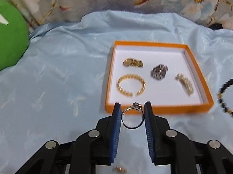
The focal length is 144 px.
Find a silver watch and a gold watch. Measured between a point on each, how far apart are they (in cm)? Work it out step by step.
Silver watch: at (159, 71), depth ≈ 32.4 cm
Gold watch: at (133, 63), depth ≈ 35.1 cm
Difference across the image ≈ 6.2 cm
Depth difference = 35.1 − 32.4 = 2.7 cm
Distance = √(difference across the image² + depth difference²) = √(6.2² + 2.7²) = 6.8 cm
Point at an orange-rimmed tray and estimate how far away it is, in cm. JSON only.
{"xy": [198, 72], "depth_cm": 31.9}
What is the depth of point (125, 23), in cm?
42.8
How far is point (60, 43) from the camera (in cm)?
39.2
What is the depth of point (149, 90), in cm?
30.2
